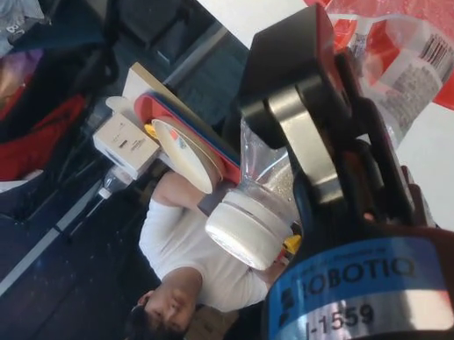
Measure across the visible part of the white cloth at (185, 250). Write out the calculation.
Actual span ≈ 48.6 cm
Opposite edges: (149, 209), (237, 309)
Span in the image = sqrt((237 - 149)^2 + (309 - 209)^2) = 133 px
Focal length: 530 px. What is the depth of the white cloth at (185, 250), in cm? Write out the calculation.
Distance from the camera = focal length * actual span / span in the image = 530 * 48.6 / 133 = 193.7 cm
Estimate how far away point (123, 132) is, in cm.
141.2
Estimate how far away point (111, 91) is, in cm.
296.5
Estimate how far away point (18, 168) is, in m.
2.431
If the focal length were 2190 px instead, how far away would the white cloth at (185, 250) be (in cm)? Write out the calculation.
Distance from the camera = focal length * actual span / span in the image = 2190 * 48.6 / 133 = 800.3 cm
